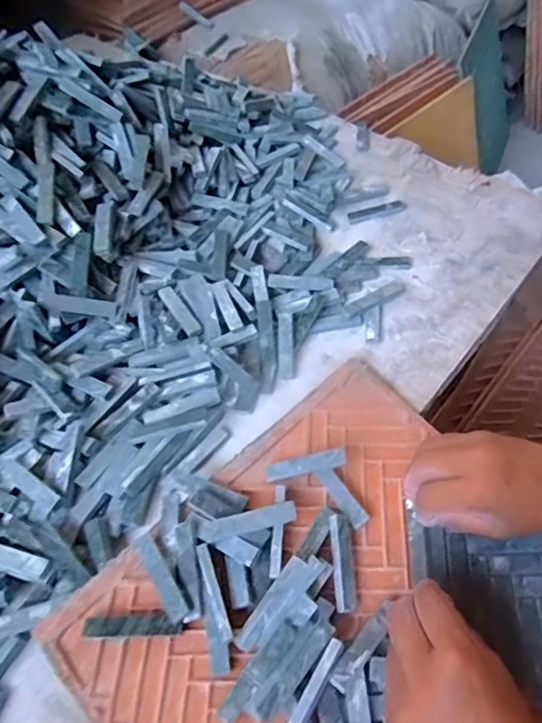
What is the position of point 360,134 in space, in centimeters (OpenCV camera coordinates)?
(11.5, -28.2, 65.6)

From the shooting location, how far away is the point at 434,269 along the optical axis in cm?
52.8

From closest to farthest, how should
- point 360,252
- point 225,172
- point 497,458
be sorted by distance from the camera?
point 497,458, point 360,252, point 225,172

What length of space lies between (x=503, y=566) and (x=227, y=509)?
0.204m

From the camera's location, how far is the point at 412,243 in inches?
21.78

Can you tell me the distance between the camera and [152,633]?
396mm

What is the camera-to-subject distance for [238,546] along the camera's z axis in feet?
1.332

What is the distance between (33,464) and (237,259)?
0.821ft

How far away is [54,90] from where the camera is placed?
570 millimetres

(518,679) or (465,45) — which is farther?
(465,45)

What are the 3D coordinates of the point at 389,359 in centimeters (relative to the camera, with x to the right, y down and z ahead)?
(11.1, -0.4, 49.1)

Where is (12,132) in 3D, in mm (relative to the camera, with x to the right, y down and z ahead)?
(-233, -216, 551)

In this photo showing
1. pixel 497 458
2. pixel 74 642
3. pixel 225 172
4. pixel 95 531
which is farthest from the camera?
pixel 225 172

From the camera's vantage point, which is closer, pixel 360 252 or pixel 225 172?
pixel 360 252

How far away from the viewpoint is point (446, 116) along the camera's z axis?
0.951m

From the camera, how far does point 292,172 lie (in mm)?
632

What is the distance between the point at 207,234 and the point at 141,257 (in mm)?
68

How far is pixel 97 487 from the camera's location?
18.18 inches

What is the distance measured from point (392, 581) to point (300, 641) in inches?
2.96

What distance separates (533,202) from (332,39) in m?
0.594

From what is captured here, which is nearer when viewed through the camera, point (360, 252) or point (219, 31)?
point (360, 252)

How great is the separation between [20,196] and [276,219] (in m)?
0.237

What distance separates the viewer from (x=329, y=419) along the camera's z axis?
0.461 m
